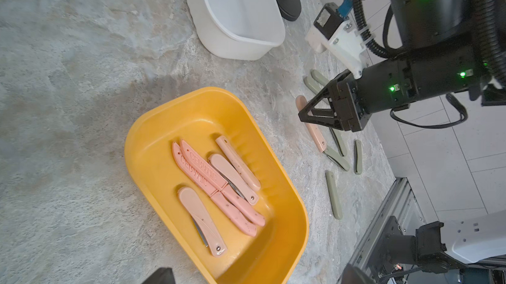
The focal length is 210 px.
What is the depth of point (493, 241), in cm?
35.5
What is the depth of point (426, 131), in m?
0.63
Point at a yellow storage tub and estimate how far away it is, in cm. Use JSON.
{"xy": [248, 275], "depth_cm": 28.3}
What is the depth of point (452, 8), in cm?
18.4
